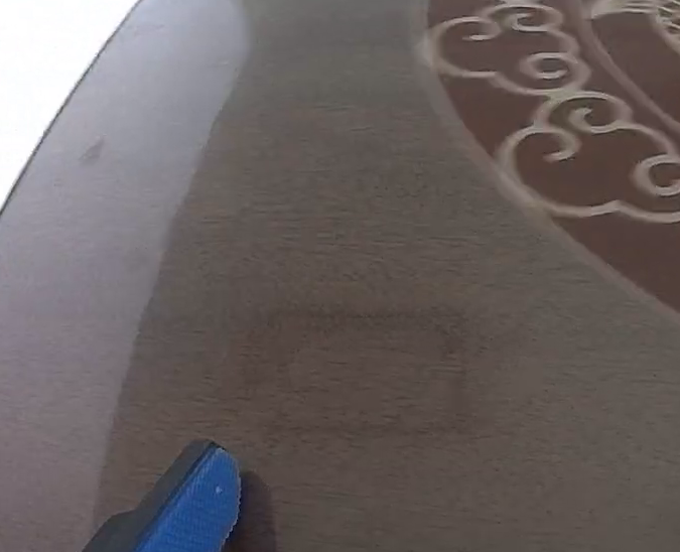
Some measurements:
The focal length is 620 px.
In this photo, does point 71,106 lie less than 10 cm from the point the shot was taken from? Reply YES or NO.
NO.

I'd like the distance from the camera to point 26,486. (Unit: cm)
About 12.9 cm.

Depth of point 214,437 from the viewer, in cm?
Its depth is about 12.6 cm.

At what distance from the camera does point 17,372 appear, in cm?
Close to 14.8 cm.

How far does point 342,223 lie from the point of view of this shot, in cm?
I'd say 15.0 cm.

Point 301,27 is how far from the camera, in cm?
Estimated at 20.6 cm.

